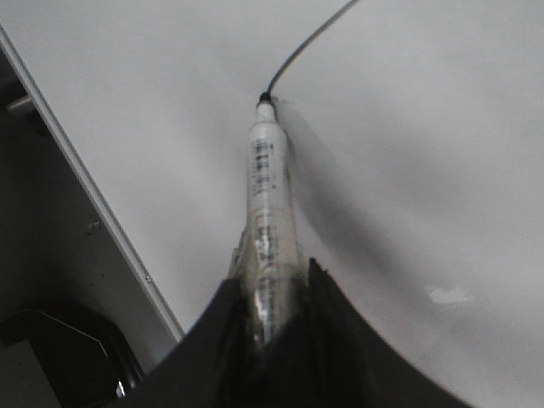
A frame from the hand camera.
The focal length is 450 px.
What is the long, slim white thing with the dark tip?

It looks like a marker.

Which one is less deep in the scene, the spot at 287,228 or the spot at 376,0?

the spot at 287,228

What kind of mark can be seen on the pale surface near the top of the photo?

A thin, dark, slightly curved line

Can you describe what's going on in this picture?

A dark gripper at the bottom of the view is at one end of a white marker-like object, whose dark tip meets a pale, flat surface. A thin dark line runs from the tip toward the top of the photo. Past the surface's edge on the left is a dark area with a shiny black curved object.

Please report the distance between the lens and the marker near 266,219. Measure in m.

about 0.133 m

